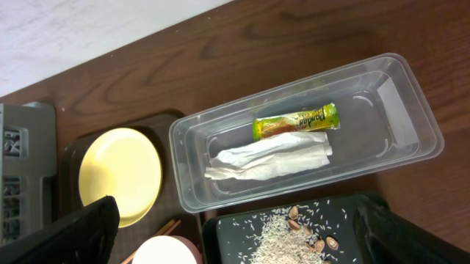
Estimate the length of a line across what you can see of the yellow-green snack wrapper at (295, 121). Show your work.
Real size ≈ 12.9 cm
Opposite edges: (253, 127), (338, 115)
Apparent size = sqrt((338 - 253)^2 + (127 - 115)^2) = 86 px
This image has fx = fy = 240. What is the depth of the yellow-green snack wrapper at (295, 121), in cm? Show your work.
Depth = focal length * real size / apparent size = 240 * 12.9 / 86 = 36.0 cm
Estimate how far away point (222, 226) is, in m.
0.399
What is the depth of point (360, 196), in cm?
34.9
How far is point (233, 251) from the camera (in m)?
0.387
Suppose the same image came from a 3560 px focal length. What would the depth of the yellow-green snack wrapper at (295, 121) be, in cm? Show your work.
Depth = focal length * real size / apparent size = 3560 * 12.9 / 86 = 534.0 cm
